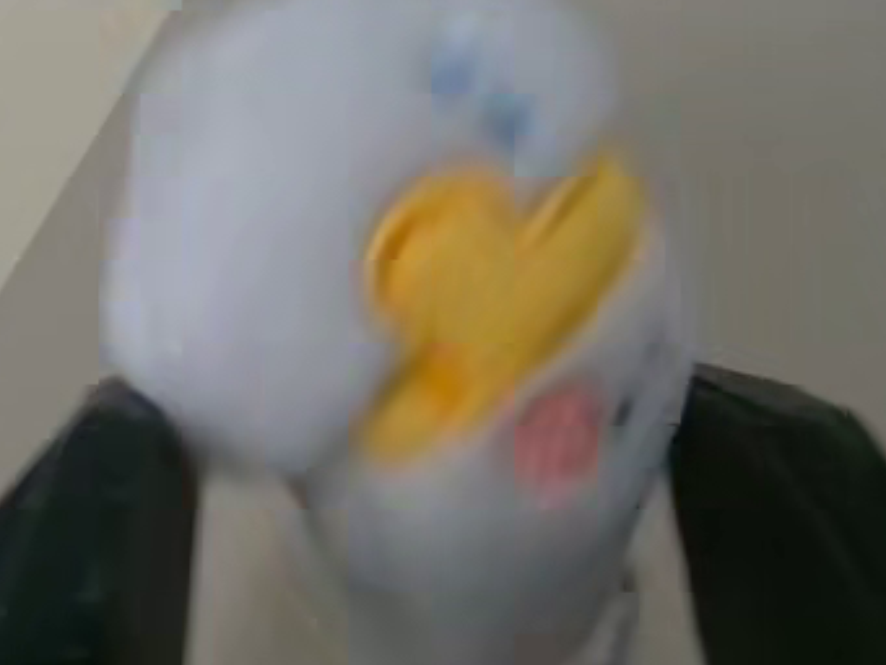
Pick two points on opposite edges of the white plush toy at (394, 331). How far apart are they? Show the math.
True span ≈ 4.2 cm
Edge pixels: (246, 467), (601, 143)
Span in pixels = sqrt((601 - 246)^2 + (467 - 143)^2) = 481 px
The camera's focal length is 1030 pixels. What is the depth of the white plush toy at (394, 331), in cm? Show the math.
Distance = focal length * true span / span in pixels = 1030 * 4.2 / 481 = 9.0 cm
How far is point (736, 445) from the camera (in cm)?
8.4
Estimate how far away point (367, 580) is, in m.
0.086
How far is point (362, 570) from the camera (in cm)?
8.5
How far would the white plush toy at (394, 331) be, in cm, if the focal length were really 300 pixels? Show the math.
Distance = focal length * true span / span in pixels = 300 * 4.2 / 481 = 2.6 cm
